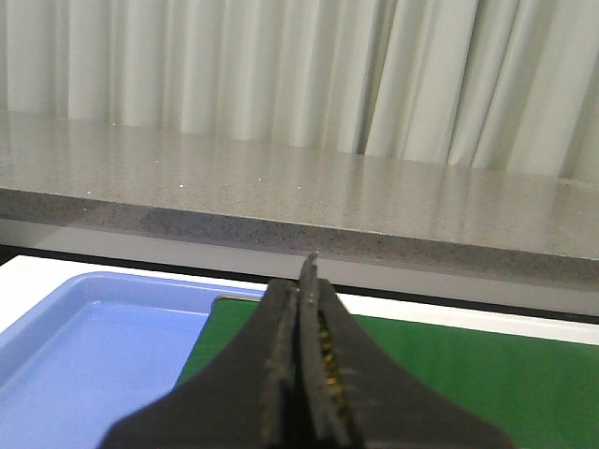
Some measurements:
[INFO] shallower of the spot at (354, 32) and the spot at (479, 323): the spot at (479, 323)
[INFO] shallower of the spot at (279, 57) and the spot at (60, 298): the spot at (60, 298)
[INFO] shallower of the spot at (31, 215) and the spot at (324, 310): the spot at (324, 310)
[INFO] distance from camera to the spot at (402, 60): 1.158 metres
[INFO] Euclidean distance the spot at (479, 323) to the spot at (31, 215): 0.613 metres
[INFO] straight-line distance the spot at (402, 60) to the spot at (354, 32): 0.141 metres
